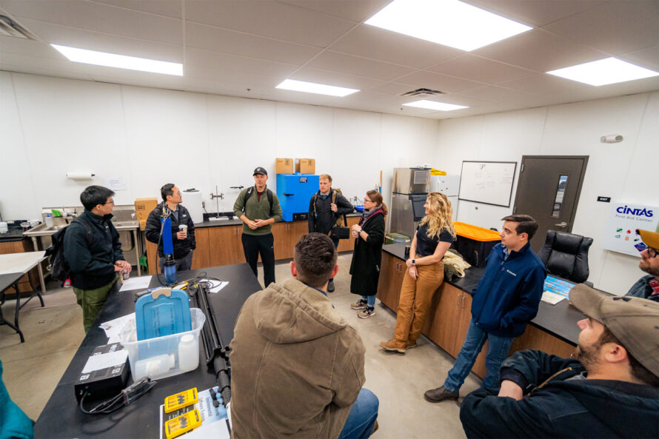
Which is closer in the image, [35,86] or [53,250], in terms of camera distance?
[53,250]

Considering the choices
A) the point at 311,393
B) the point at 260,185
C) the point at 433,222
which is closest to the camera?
the point at 311,393

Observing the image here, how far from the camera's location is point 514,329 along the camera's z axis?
1874mm

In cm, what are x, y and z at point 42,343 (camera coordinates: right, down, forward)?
(-294, 127, 276)

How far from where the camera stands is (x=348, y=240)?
5.55 m

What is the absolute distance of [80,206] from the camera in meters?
4.03

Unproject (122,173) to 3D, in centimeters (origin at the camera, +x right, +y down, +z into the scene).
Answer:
(-323, -72, 421)

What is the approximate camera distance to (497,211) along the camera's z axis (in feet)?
17.7

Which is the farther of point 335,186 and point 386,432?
point 335,186

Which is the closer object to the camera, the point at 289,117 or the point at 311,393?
the point at 311,393

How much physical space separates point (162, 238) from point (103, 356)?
4.15ft

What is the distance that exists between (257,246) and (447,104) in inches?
158

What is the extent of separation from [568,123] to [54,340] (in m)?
7.43

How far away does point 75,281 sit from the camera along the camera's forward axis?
209 centimetres

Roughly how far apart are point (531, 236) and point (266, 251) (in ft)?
9.44

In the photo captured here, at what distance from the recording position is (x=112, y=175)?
416 cm

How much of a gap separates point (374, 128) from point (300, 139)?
175 cm

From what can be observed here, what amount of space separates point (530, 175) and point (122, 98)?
6802mm

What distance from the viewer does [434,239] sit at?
2.46 m

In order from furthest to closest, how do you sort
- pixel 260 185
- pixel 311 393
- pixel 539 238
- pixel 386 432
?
1. pixel 539 238
2. pixel 260 185
3. pixel 386 432
4. pixel 311 393

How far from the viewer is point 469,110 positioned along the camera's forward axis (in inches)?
207

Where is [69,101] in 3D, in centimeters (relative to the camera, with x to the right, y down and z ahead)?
(-367, -168, 381)

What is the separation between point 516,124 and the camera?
16.5 ft
